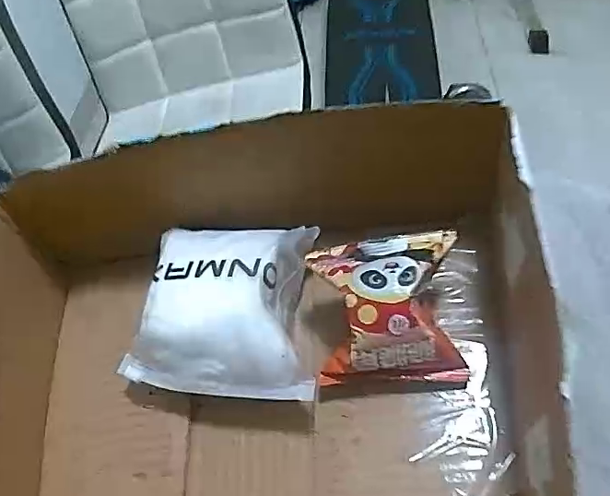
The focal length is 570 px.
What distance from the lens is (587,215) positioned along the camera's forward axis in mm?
391

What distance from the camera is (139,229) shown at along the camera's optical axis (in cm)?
37.7

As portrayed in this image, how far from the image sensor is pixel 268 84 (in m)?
1.026

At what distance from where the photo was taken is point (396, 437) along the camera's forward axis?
308 millimetres

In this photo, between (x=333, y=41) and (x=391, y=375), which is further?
(x=333, y=41)

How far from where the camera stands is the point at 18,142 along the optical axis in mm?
1023

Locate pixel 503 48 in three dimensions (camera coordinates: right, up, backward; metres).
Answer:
(0.584, 0.665, -1.658)

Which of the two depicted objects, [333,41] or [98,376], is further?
[333,41]

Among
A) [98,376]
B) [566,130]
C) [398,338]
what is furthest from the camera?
[566,130]

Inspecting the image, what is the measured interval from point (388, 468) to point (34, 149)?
1.009 metres

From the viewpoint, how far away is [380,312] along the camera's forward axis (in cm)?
29.7

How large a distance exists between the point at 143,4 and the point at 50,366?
77.4 cm

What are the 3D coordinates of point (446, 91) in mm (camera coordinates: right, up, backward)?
(380, 462, -1558)

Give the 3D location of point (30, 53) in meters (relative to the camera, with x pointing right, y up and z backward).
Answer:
(-0.556, 0.415, -0.997)

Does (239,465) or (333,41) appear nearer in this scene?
(239,465)

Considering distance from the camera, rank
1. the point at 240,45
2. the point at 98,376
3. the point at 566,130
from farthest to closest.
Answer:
the point at 566,130, the point at 240,45, the point at 98,376

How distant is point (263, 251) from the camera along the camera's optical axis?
32.2cm

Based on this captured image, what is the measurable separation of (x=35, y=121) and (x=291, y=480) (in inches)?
37.57

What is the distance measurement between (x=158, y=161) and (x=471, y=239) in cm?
20.2

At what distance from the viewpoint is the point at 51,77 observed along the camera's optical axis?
1044 mm

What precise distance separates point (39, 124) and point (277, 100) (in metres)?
0.466

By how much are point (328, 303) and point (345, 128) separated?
0.369 ft

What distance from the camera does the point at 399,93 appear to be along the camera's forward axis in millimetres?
1373
